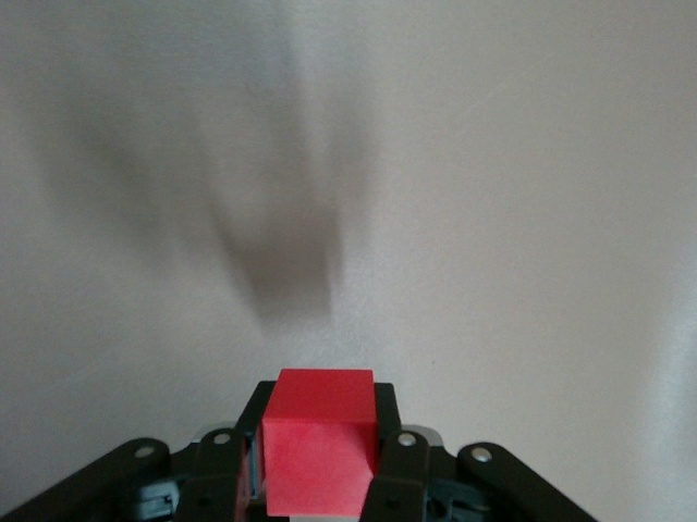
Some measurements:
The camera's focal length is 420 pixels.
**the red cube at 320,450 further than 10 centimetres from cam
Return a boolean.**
True

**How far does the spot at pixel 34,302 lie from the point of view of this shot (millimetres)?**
Roughly 194 millimetres.

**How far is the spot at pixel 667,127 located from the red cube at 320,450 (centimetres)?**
Roughly 22.2 centimetres.

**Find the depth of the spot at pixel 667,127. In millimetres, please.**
Roughly 207 millimetres.

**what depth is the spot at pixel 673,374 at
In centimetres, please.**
Roughly 26.3 centimetres.

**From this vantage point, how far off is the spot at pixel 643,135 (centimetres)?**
Roughly 20.7 centimetres.

